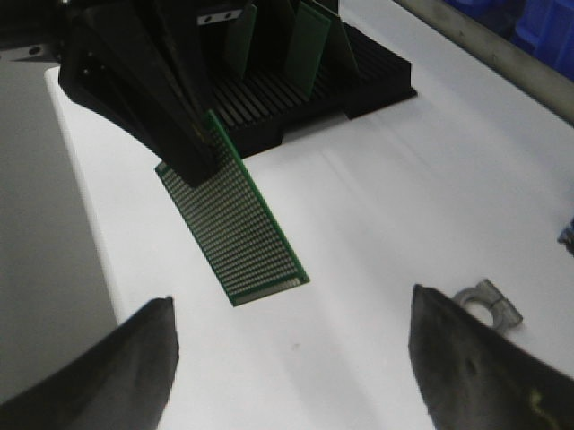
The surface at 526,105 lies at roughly 51 cm from the camera.
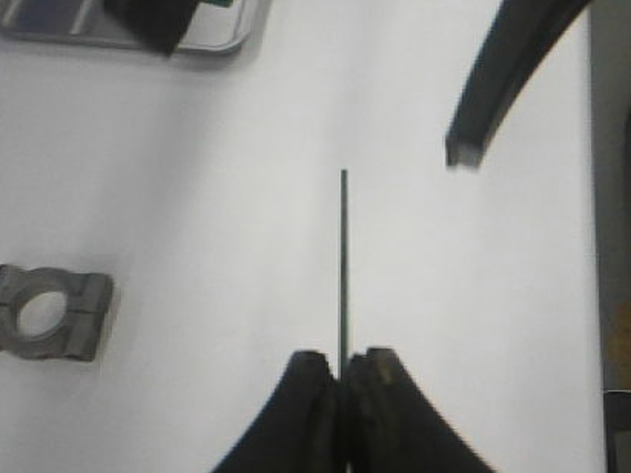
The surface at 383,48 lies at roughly 41 cm from the camera.
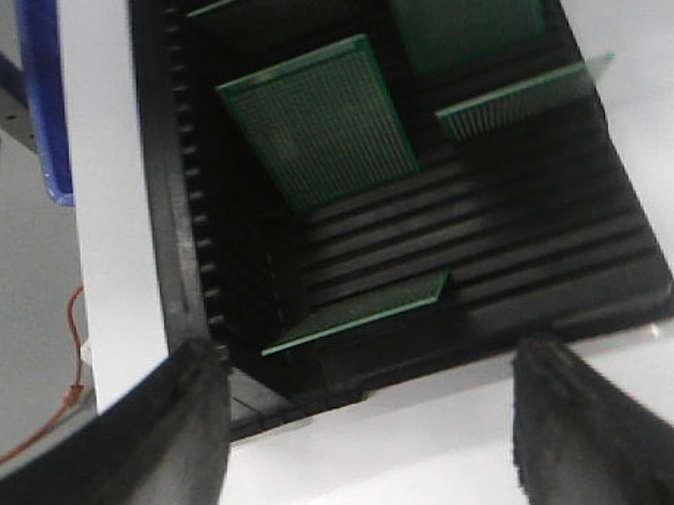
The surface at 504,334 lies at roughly 28 cm from the camera.
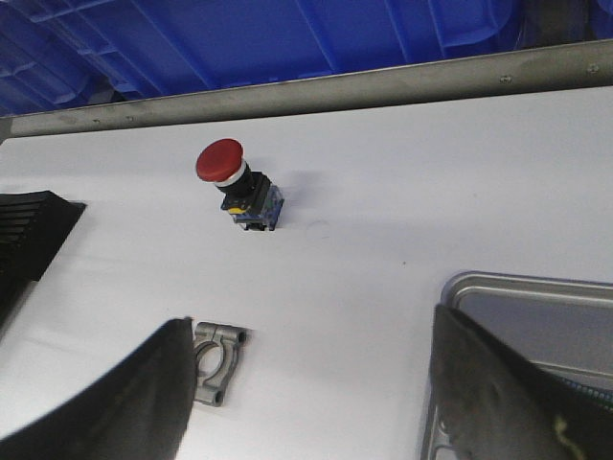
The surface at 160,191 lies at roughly 48 cm from the camera.
